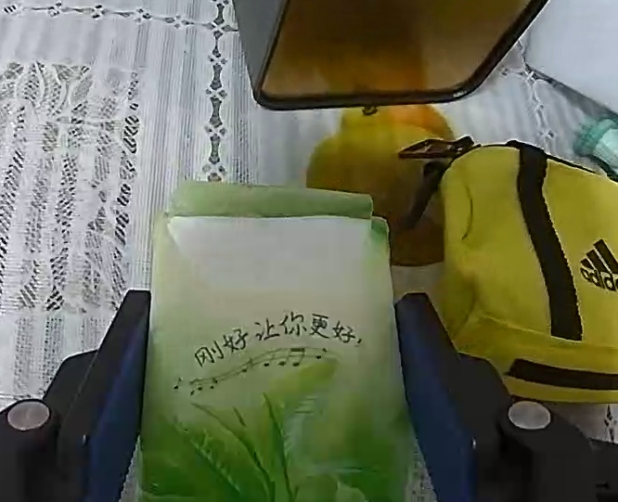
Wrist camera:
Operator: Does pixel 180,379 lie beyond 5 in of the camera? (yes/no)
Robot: No.
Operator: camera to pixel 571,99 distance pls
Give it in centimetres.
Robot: 21 cm.
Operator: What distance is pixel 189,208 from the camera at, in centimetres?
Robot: 12 cm.
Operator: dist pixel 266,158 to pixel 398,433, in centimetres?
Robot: 9 cm.
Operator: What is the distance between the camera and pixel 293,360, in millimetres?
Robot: 107 mm.
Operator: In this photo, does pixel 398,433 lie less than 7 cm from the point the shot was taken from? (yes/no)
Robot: No.
